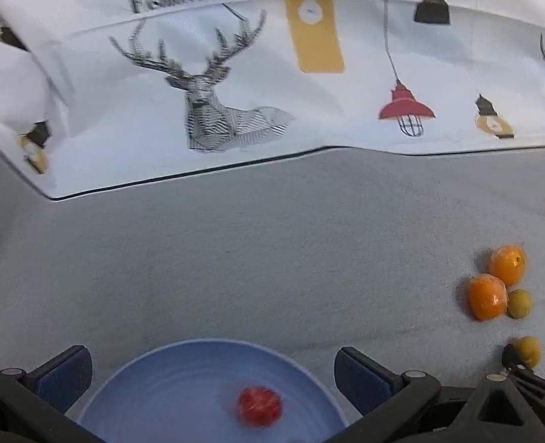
From this vantage point, how far off is pixel (x=433, y=281)? Report lengths in cm. Format: JSON
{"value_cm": 30.8}
Estimate how far from the lens pixel (x=511, y=214) is. Report lengths in cm. Format: JSON
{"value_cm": 35.2}
how far away is pixel (x=444, y=419) from the camera in this shot
Report lengths in cm. Format: JSON
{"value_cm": 8.1}
Give the depth of pixel (x=177, y=232) relative to the camera. Report lengths in cm. Format: JSON
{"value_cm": 34.1}
Does pixel (x=355, y=71) or pixel (x=12, y=291) sit farther from the camera? Format: JSON
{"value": "pixel (x=355, y=71)"}
Would you say pixel (x=471, y=196) lies more than 71 cm from where the camera is? Format: JSON
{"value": false}
Please compute the straight-line distance between pixel (x=444, y=419) and pixel (x=177, y=232). Report lengths in cm. Format: JSON
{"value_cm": 29.6}
How far does pixel (x=12, y=291) sit from pixel (x=511, y=214)? Report lengths in cm. Format: JSON
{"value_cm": 51.2}
